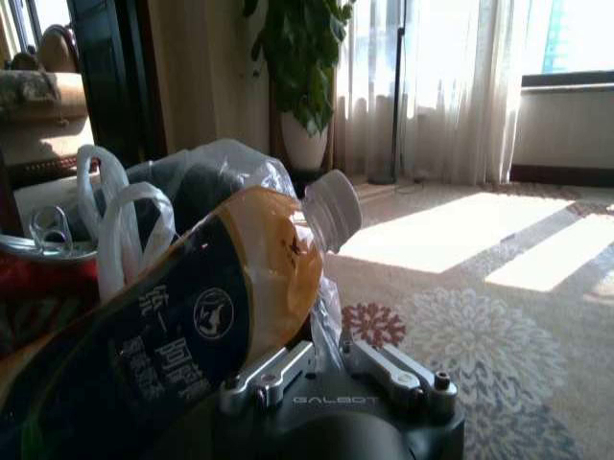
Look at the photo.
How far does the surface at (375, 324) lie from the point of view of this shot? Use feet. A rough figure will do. 3 feet
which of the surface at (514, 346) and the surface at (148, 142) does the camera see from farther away the surface at (148, 142)
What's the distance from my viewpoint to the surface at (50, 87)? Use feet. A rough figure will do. 9 feet
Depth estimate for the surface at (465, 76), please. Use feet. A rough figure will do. 7 feet
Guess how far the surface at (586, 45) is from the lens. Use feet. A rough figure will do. 7 feet
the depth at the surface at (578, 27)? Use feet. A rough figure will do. 7 feet
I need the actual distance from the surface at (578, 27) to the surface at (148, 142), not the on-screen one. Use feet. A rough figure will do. 9 feet
